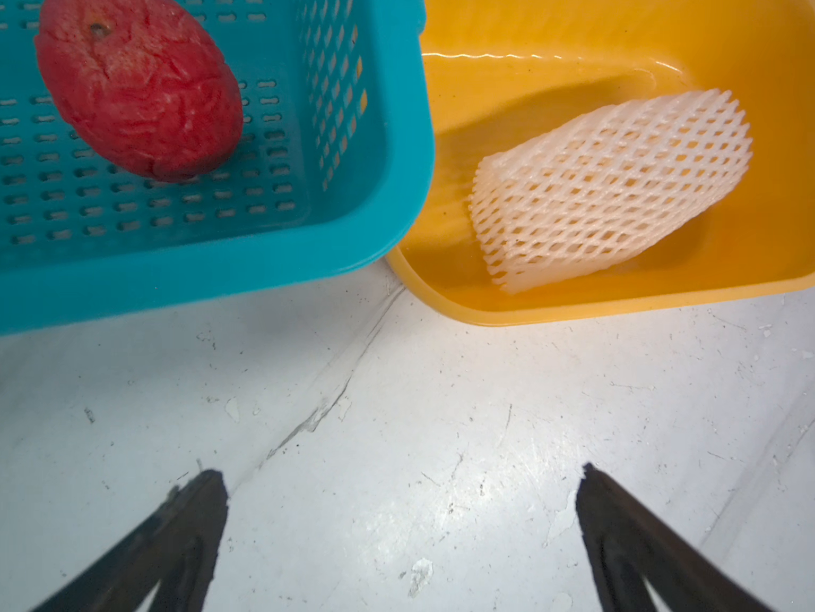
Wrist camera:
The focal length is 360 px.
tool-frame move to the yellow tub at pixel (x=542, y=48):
8.2 centimetres to the right, 11.2 centimetres up, 19.3 centimetres forward
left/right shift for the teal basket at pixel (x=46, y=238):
17.4 centimetres to the left
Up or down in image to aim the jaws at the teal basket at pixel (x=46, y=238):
up
